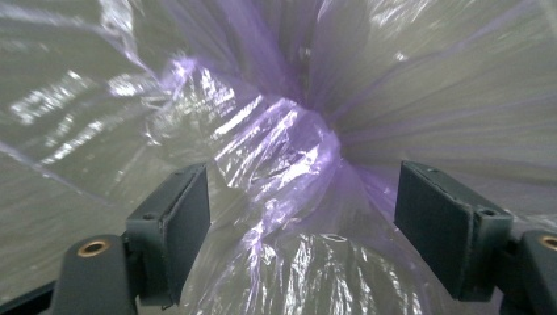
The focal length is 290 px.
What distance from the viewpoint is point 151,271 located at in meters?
0.066

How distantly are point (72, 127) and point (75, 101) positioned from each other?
0.073ft

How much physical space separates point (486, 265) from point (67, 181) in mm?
266

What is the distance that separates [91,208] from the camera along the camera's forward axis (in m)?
0.223

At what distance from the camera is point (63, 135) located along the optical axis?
227 millimetres

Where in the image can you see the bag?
(283, 150)

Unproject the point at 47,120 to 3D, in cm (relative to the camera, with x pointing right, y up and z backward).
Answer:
(-18.5, 3.0, -22.8)

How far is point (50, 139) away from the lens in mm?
225

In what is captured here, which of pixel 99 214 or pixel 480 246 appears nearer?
pixel 480 246

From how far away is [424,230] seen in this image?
86 millimetres

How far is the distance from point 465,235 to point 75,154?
10.26 inches

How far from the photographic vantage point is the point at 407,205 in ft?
0.313

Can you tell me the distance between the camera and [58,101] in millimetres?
231

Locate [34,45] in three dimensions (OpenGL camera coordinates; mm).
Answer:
(-201, 93, -235)

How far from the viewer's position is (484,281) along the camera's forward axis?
6.9 cm
